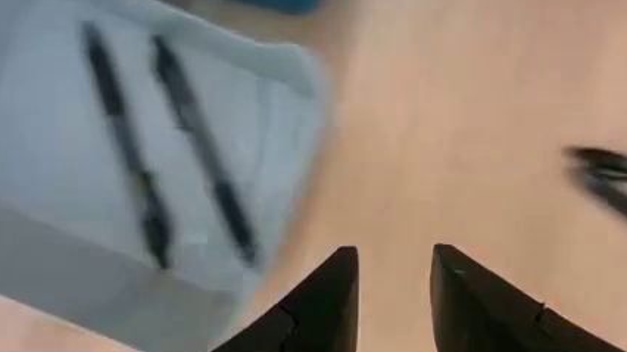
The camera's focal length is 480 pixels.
what is distance between the spot at pixel column 16, row 348 and the spot at pixel column 389, row 102
(a) 14.1 inches
(b) 6.9 inches
(c) 9.9 inches
c
Tell me the distance between the spot at pixel column 200, row 31 and the spot at pixel column 459, row 332.
(a) 9.1 inches
(b) 5.5 inches
(c) 3.3 inches
(d) 2.0 inches
a
i need the depth for the spot at pixel column 30, row 130
(a) 37.1 inches
(b) 24.6 inches
(c) 16.4 inches
(d) 10.9 inches
d
How far is the spot at pixel column 16, row 348 from me, looking through this camera?
(a) 36.5 inches
(b) 11.0 inches
(c) 66.3 inches
(d) 20.0 inches
b
What distance is the spot at pixel column 459, row 332 from the camera at?
(a) 3.2 inches
(b) 5.4 inches
a
How far is it from the spot at pixel column 30, row 130 over to the spot at pixel column 102, row 124?
(a) 5.0 inches
(b) 2.3 inches
(c) 3.4 inches
(d) 1.6 inches
d
Where along the depth axis is the spot at pixel column 200, row 31, counting from the camera?
(a) 10.6 inches
(b) 16.1 inches
a
the depth at the spot at pixel column 389, row 102?
(a) 28.0 inches
(b) 17.0 inches
(c) 10.4 inches
c
